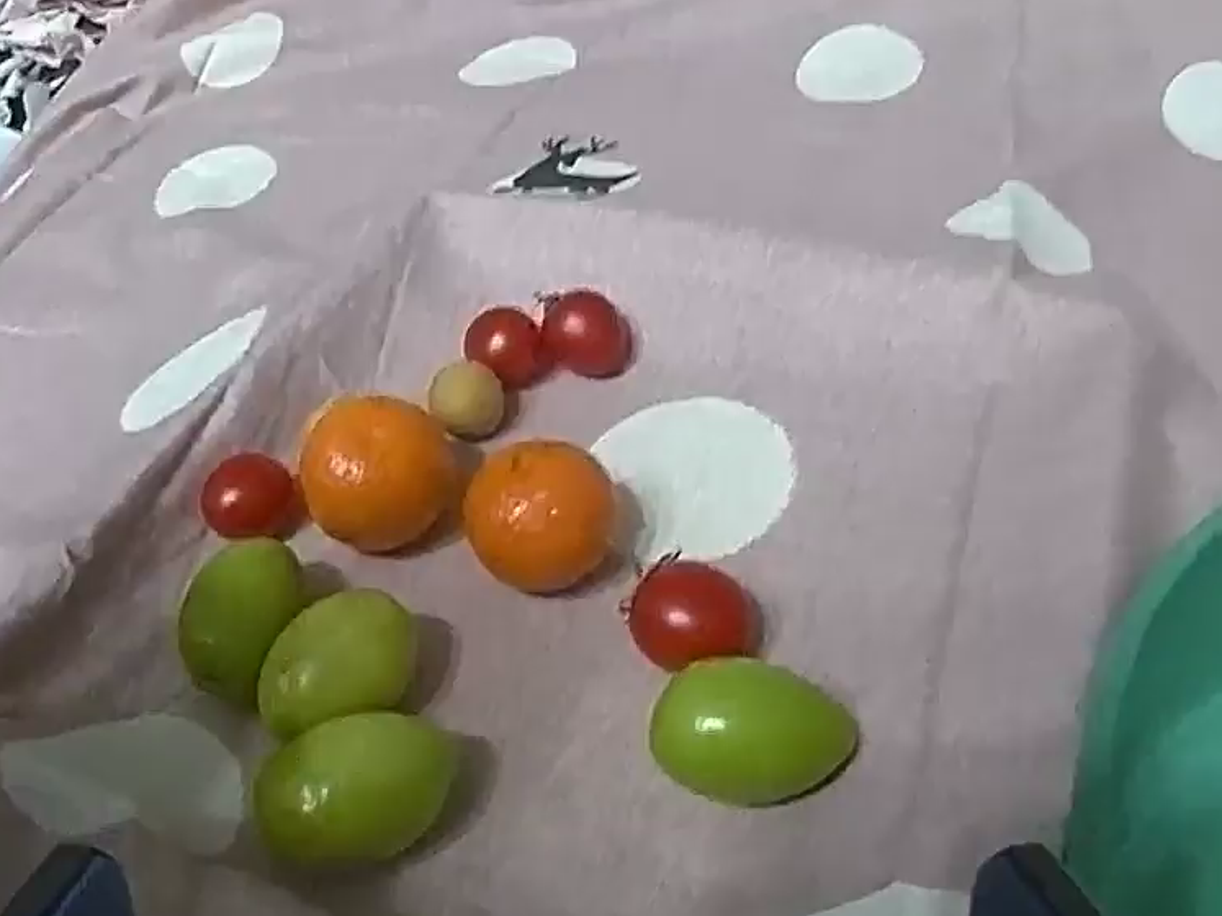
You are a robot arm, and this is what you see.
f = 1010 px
Q: Is the width of the green mango located at (735, 728) above 0.095 m?
A: No
Q: Where along the depth axis is the red fruit located at (689, 610), counting from the camera? Tell me briefly.
A: Roughly 0.246 m from the viewpoint.
Q: i need the depth for the spotted cloth
Tell me briefly.
A: Maybe 0.404 m.
Q: What's the depth of the green mango located at (735, 728) in this frame? Tell me briefly.
A: Roughly 0.215 m from the viewpoint.
